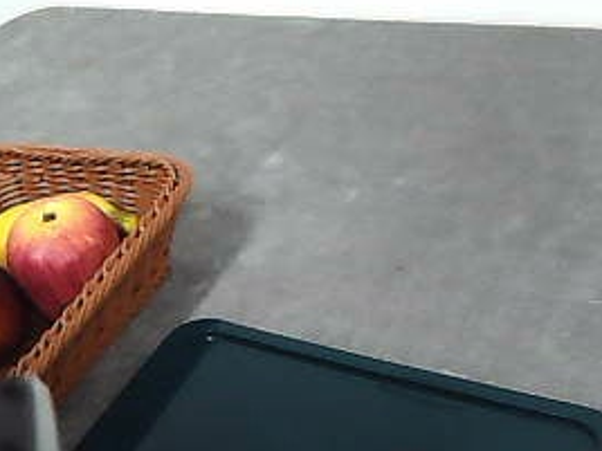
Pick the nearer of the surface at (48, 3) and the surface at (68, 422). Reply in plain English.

It looks like the surface at (68, 422) is nearer.

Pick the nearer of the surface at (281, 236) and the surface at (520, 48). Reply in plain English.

It looks like the surface at (281, 236) is nearer.

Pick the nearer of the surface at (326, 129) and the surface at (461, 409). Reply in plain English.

It looks like the surface at (461, 409) is nearer.

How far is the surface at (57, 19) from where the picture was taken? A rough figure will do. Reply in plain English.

Depth: 1023 millimetres.

